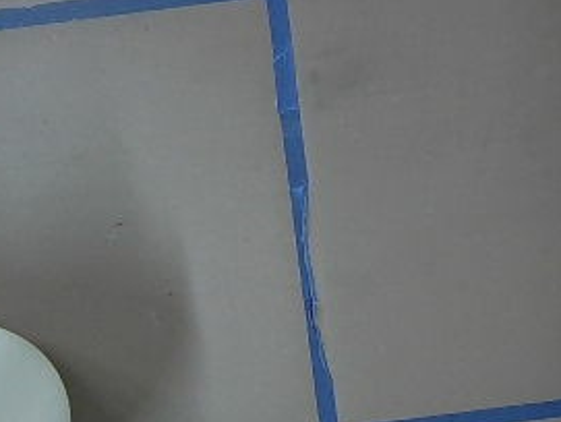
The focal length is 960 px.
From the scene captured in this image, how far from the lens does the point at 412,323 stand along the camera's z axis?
497 millimetres

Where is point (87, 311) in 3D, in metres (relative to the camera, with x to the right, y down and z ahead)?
(-0.098, 0.051, 0.502)

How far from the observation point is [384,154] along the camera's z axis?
47.6 cm

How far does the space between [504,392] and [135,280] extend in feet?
0.660

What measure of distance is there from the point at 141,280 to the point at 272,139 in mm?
99

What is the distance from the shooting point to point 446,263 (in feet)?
1.603

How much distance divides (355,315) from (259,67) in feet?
0.450

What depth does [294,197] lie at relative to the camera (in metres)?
0.483

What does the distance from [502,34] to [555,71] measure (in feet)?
0.108

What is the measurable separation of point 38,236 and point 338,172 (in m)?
0.154

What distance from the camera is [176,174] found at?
48.2 cm

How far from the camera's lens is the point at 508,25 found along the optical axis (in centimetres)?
45.7

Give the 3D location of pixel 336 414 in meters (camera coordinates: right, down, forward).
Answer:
(0.030, 0.107, 0.511)

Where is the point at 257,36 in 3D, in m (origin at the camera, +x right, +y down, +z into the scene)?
(-0.011, -0.085, 0.463)

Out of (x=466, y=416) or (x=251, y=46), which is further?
(x=466, y=416)

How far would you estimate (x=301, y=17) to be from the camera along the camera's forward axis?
46.0 cm

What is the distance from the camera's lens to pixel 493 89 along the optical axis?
0.465 m

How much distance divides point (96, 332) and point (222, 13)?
17.6 centimetres

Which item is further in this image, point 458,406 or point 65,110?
point 458,406

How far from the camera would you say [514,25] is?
457mm
